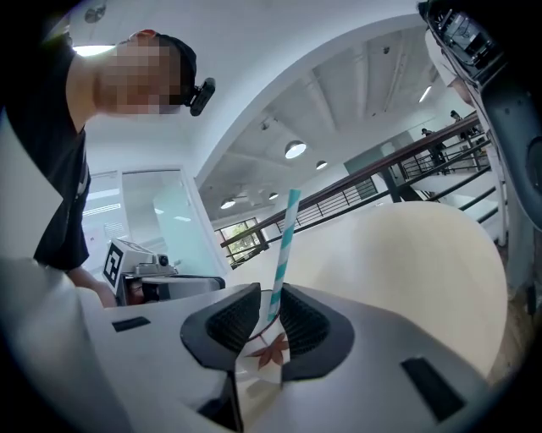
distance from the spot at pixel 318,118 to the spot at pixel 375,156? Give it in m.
approx. 3.23 metres
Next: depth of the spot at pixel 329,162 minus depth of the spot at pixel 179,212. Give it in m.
approx. 3.89 metres
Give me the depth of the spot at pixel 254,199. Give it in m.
approx. 4.93 metres
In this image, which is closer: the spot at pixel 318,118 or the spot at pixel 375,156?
the spot at pixel 318,118
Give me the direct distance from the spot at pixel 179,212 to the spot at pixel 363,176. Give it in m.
approx. 2.10 metres
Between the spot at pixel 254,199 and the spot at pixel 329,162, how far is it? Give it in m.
approx. 3.93 metres
